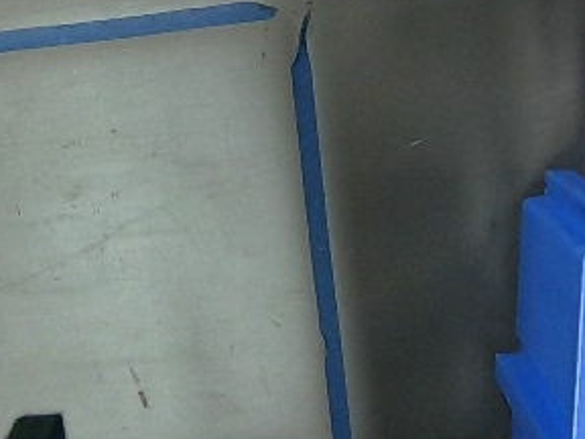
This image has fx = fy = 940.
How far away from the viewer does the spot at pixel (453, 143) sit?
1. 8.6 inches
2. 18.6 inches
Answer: 2.
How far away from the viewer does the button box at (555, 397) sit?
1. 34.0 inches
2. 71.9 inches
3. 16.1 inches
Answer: 3.
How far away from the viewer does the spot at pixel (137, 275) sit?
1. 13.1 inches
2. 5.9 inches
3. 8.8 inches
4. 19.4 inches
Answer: 4.
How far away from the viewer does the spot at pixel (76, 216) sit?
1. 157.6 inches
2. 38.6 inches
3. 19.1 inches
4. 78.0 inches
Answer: 3.
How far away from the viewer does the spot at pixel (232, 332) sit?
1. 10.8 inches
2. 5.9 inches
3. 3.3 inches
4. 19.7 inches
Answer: 4.
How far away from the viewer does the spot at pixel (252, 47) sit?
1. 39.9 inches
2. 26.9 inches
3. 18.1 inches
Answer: 3.
